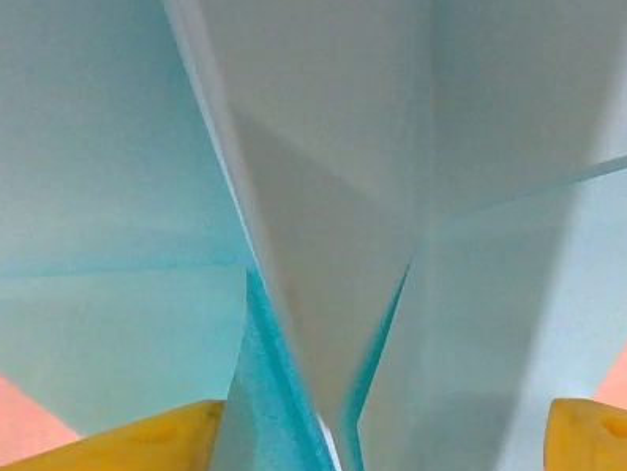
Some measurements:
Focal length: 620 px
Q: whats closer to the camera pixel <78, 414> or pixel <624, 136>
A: pixel <624, 136>
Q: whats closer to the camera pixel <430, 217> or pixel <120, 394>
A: pixel <430, 217>
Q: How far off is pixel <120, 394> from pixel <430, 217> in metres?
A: 0.073
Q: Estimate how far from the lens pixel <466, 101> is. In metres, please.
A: 0.106
